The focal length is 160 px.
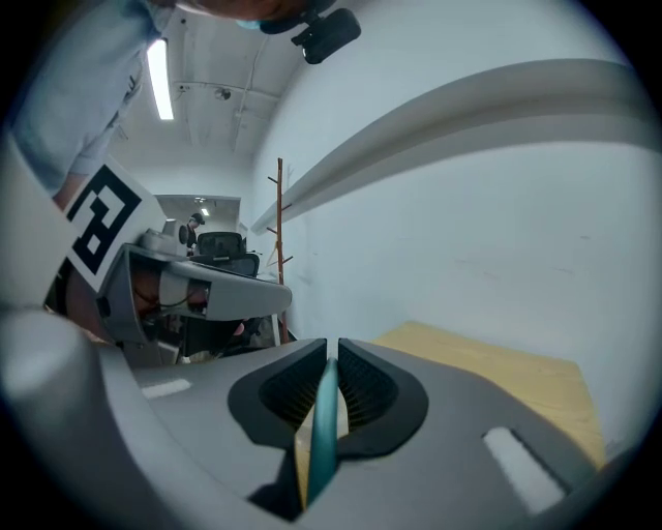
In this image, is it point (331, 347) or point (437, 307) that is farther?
point (331, 347)

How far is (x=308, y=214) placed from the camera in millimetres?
1140

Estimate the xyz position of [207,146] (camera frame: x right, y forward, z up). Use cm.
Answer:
(-263.5, 229.9, 245.9)

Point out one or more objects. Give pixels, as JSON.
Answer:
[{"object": "table", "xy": [497, 373]}, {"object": "straw", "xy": [322, 435]}]

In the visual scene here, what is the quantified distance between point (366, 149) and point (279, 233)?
2.459 feet

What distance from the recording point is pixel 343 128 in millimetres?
555

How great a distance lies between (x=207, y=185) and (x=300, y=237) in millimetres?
2815

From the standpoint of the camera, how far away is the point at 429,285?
1.617 ft

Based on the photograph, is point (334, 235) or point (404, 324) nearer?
point (404, 324)

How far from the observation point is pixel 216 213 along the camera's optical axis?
5936 mm

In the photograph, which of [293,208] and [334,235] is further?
[293,208]

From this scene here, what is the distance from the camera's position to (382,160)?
23.53 inches

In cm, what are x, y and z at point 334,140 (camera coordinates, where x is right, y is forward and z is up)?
(1.1, 61.1, 56.5)

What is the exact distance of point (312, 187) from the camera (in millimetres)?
1066

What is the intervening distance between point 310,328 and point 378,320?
0.724 meters

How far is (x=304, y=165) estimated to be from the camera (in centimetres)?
85.5

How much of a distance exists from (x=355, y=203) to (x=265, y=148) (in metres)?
1.987

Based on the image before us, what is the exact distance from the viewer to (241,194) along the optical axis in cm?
277.8
